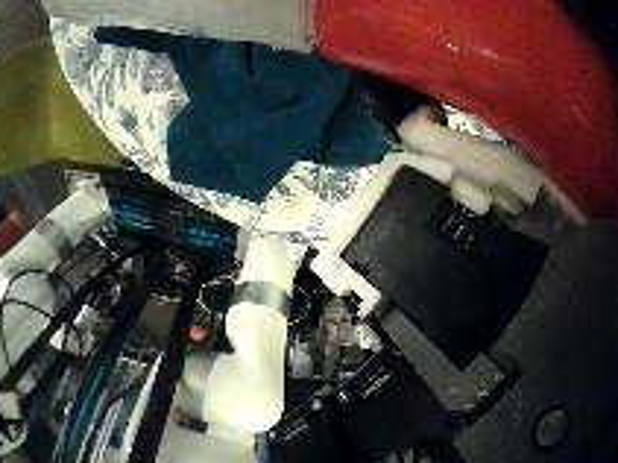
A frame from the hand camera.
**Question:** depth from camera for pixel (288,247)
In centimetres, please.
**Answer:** 42.6

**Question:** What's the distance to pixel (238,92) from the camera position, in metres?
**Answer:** 0.204

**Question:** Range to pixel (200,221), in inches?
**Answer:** 16.6

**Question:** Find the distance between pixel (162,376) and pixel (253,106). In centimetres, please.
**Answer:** 30.9

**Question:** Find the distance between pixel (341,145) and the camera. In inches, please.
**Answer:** 9.8

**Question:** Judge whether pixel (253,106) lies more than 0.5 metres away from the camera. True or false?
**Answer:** false

